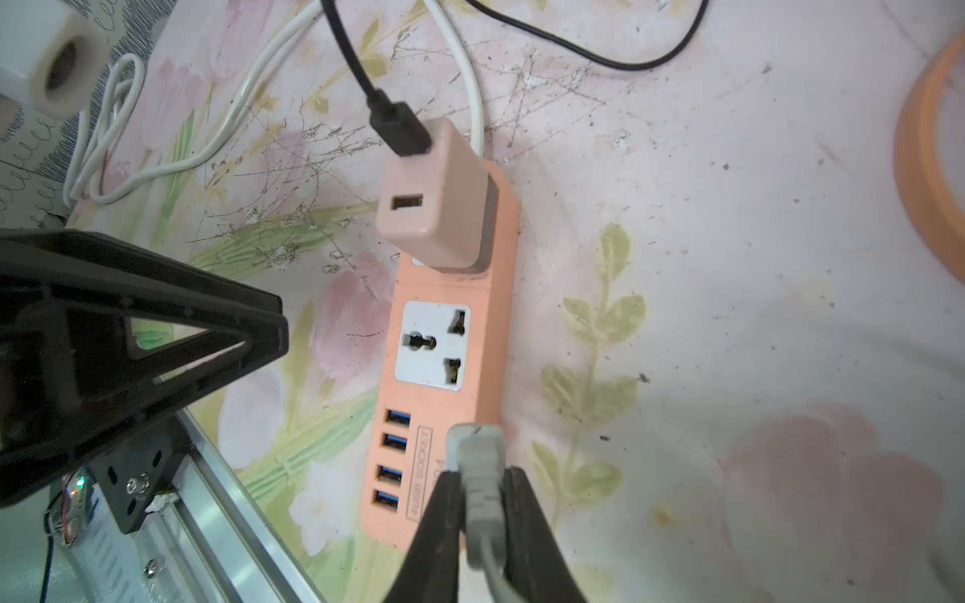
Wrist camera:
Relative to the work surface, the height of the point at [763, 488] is 0 millimetres.
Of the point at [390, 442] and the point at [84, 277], the point at [84, 277] is higher.
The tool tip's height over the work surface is 66 millimetres.
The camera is 163 millimetres above the work surface.
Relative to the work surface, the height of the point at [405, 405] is 30 millimetres.
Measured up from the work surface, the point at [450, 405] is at 30 millimetres.
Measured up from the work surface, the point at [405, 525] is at 31 millimetres.
